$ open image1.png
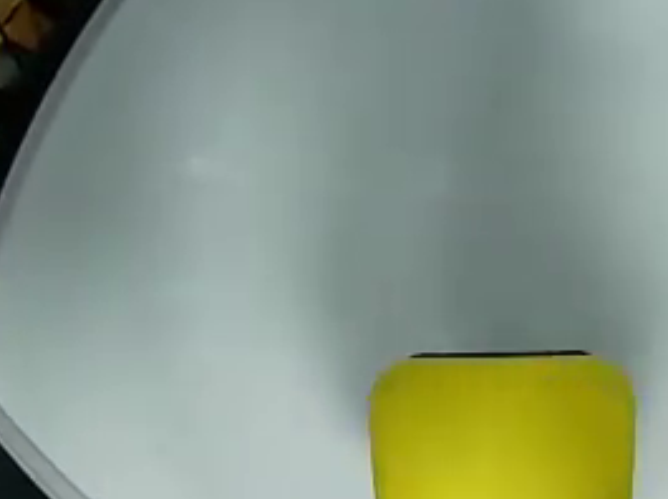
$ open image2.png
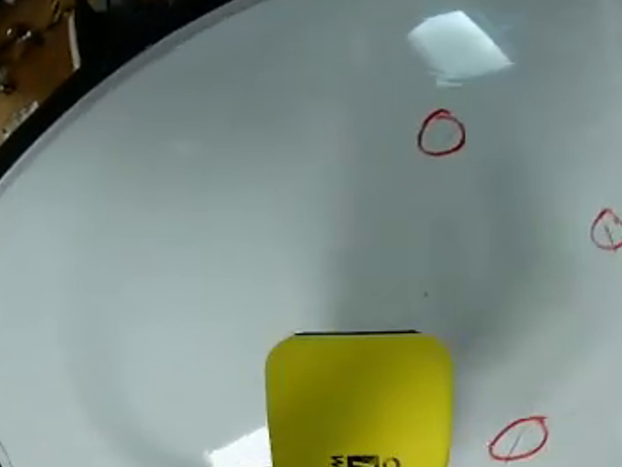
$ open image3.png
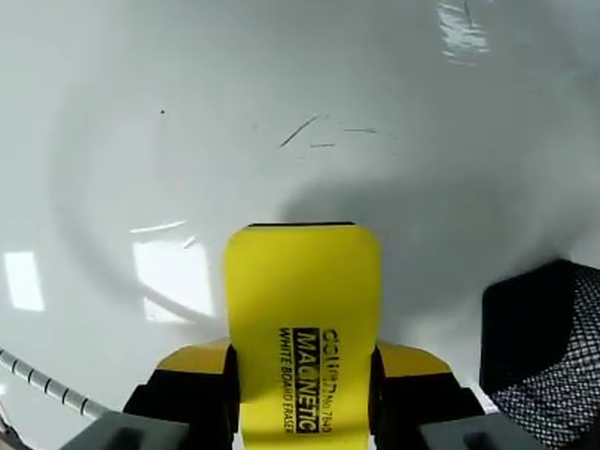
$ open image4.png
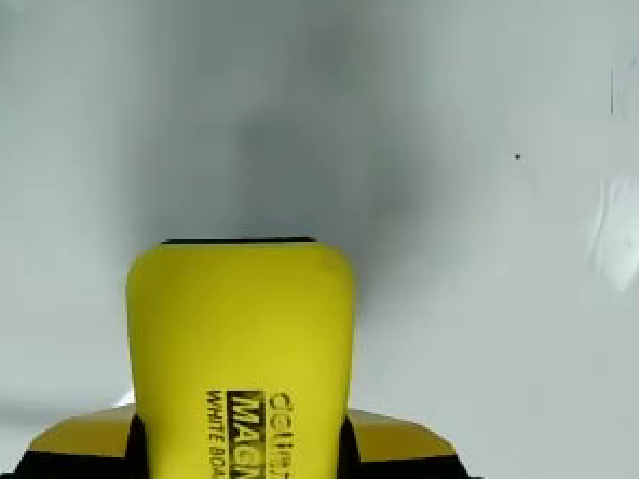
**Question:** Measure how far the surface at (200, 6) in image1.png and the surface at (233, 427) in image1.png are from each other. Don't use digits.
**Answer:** Sixteen centimetres

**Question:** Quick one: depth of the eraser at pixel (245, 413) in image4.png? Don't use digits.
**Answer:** Nine centimetres

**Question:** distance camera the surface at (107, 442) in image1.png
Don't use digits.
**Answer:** Nineteen centimetres

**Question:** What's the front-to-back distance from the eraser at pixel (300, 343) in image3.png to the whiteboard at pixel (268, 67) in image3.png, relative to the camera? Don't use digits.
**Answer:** Five centimetres

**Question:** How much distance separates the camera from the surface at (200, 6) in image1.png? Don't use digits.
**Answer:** Twenty centimetres

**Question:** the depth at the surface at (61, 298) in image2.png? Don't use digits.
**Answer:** Nineteen centimetres

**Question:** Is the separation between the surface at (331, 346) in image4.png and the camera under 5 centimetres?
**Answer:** No

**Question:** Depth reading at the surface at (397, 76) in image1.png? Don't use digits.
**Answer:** Seventeen centimetres

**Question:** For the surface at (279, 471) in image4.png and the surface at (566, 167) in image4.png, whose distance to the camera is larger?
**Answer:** The surface at (566, 167) in image4.png

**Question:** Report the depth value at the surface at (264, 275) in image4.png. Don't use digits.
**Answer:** Nine centimetres

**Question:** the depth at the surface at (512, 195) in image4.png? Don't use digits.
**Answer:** Seventeen centimetres

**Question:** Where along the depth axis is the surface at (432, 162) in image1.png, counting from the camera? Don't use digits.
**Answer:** Sixteen centimetres

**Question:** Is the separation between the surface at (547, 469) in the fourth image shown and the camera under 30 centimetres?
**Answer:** Yes

